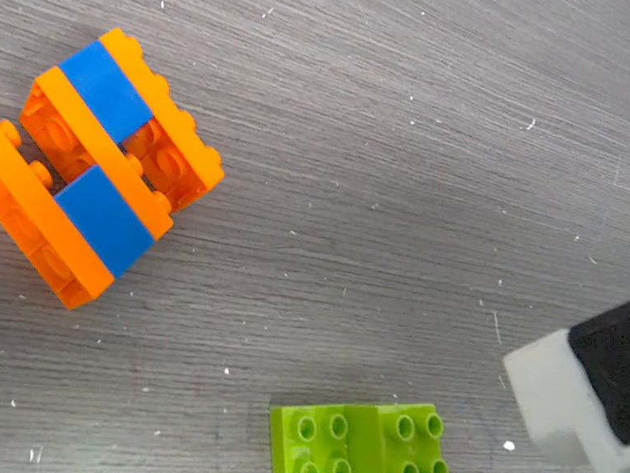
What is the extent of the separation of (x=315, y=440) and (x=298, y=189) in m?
0.105

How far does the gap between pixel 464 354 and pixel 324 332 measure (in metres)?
0.091

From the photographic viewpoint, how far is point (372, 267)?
0.286 meters

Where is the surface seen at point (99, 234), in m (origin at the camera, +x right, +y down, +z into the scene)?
(-0.068, -0.001, 0.164)

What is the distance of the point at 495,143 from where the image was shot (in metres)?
0.377

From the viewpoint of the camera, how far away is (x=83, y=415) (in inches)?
6.96

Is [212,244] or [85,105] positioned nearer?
[85,105]

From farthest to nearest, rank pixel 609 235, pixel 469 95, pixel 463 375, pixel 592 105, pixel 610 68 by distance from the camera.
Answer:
pixel 610 68 > pixel 592 105 > pixel 609 235 > pixel 469 95 > pixel 463 375

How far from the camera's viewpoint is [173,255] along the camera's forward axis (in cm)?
21.5

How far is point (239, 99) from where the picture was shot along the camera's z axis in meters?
0.255

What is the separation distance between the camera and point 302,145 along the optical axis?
0.274 meters

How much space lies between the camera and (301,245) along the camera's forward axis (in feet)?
0.850

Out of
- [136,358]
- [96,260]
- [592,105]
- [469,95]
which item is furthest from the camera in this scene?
[592,105]

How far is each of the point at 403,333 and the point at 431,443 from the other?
6.0cm

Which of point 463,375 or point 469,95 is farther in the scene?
point 469,95

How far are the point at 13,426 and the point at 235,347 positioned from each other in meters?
0.093

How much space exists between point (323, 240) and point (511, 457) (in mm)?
149

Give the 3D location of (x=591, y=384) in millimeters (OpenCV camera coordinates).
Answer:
(68, 37, 170)

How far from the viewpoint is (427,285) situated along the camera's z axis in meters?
0.308

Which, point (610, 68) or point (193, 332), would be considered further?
point (610, 68)

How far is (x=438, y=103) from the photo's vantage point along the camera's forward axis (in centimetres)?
35.0

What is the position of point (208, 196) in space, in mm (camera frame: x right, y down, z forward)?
(-47, -16, 233)

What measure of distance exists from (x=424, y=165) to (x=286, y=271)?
0.378ft
